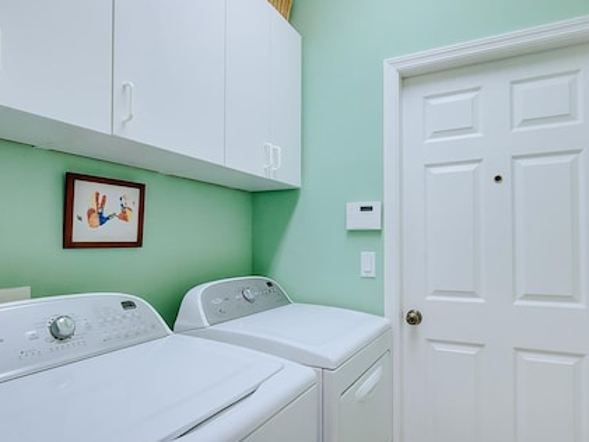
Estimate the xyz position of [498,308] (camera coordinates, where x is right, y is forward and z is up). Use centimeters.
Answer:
(91, 162, -39)

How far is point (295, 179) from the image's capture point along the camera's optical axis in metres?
1.95

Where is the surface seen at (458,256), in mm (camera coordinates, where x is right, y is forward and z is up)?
(760, 1708, -169)

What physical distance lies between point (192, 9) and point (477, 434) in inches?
82.0

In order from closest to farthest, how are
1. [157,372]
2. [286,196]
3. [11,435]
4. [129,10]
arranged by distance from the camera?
[11,435], [157,372], [129,10], [286,196]

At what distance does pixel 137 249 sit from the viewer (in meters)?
1.49

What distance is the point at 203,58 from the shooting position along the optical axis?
4.45 ft

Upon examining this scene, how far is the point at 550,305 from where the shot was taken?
154 centimetres

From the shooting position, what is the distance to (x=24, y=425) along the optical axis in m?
0.63

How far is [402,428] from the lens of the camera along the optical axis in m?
1.75

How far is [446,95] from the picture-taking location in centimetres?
179

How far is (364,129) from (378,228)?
506 mm

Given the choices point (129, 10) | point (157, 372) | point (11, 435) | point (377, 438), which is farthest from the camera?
point (377, 438)

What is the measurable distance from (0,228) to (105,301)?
0.36m

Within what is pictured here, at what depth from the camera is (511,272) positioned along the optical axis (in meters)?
1.61

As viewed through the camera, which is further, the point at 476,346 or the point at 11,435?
the point at 476,346

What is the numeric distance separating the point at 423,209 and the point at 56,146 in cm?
150

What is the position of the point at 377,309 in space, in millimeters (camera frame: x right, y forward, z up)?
(404, 1785, -436)

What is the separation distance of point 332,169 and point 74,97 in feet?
4.09

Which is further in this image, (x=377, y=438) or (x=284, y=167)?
(x=284, y=167)

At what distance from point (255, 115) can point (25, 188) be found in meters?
0.88

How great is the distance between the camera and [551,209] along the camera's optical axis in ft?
5.12
